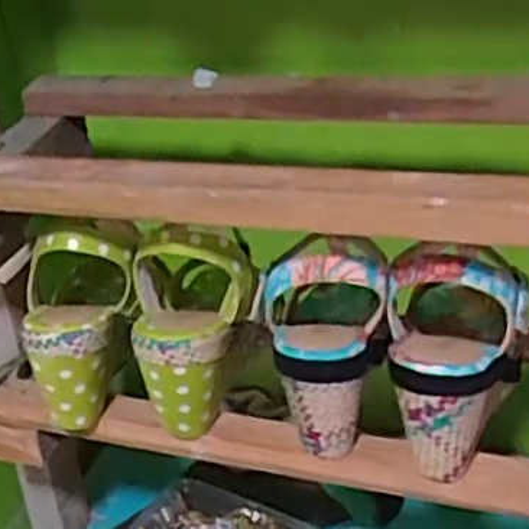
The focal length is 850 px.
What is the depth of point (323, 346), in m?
0.50
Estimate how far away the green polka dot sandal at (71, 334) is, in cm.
59.4
